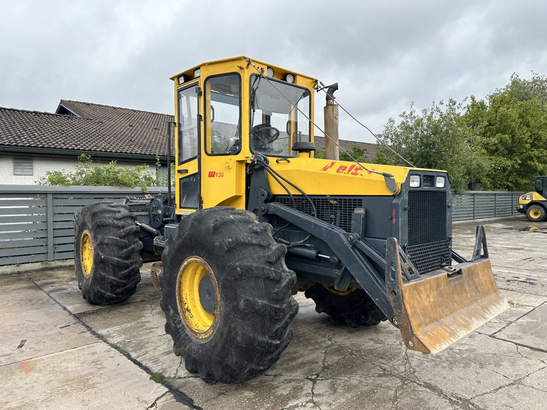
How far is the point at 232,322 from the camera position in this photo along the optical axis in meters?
3.04

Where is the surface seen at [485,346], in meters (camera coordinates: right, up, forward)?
(2.18, -1.46, 4.24)

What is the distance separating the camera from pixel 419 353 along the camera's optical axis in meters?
4.09

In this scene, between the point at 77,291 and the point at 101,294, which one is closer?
the point at 101,294

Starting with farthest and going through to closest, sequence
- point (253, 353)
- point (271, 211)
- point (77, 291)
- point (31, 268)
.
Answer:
point (31, 268) → point (77, 291) → point (271, 211) → point (253, 353)

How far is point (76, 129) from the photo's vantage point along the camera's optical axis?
670 inches

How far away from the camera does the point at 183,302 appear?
3594 millimetres

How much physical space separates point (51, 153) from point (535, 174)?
24.4 metres

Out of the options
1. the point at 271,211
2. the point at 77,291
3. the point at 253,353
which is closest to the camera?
the point at 253,353

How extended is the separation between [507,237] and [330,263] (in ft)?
40.9

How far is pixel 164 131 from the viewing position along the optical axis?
2031cm

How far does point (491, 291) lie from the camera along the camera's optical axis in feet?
13.0

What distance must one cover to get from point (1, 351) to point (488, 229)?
55.4 feet

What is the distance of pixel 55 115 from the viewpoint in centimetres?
1819

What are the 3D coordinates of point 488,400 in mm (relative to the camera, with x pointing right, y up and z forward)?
(1637, -1494, 3145)

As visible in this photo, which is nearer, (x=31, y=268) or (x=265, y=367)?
(x=265, y=367)

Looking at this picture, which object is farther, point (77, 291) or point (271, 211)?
point (77, 291)

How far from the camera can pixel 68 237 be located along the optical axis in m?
8.44

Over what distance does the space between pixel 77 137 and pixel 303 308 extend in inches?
533

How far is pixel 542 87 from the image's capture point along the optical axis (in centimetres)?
3791

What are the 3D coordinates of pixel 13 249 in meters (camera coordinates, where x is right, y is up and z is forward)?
(-4.91, -0.85, 7.78)

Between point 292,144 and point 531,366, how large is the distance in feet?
10.4

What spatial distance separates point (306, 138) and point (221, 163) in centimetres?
116
